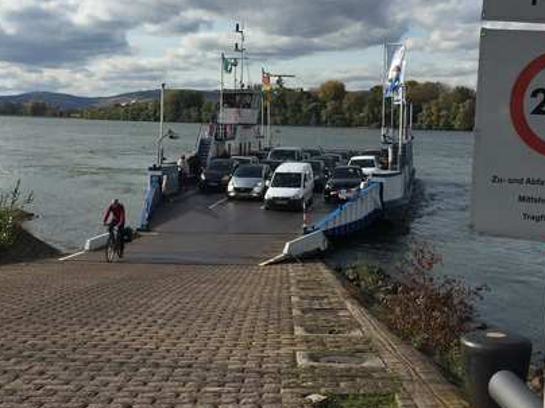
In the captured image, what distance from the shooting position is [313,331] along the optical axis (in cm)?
891

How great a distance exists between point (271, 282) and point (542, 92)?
11.1 m

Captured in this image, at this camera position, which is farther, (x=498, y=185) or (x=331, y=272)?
(x=331, y=272)

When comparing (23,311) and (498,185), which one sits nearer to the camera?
(498,185)

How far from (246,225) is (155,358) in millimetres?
16824

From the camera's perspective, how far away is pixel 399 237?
30.1m

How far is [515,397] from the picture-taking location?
4253 millimetres

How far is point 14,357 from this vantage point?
7419 mm

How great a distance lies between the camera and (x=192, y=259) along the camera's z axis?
61.0 feet

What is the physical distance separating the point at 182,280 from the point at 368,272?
254 inches

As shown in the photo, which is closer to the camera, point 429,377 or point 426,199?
point 429,377

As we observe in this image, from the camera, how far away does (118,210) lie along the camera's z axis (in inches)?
712

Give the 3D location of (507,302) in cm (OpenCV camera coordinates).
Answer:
(590, 245, 1935)

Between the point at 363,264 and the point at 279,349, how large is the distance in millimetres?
13397

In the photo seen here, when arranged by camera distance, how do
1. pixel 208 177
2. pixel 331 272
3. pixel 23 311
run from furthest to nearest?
pixel 208 177 > pixel 331 272 > pixel 23 311

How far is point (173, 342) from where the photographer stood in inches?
326

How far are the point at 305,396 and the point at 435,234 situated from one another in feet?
87.6

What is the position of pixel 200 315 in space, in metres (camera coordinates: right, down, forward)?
(-0.94, 1.45, 10.15)

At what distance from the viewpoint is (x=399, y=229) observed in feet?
104

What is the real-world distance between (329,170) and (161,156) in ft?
36.3

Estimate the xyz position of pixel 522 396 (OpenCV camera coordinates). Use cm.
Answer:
(136, 104, 424)

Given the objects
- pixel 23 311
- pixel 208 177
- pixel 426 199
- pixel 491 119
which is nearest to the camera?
pixel 491 119

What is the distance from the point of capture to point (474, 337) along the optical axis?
4915 millimetres
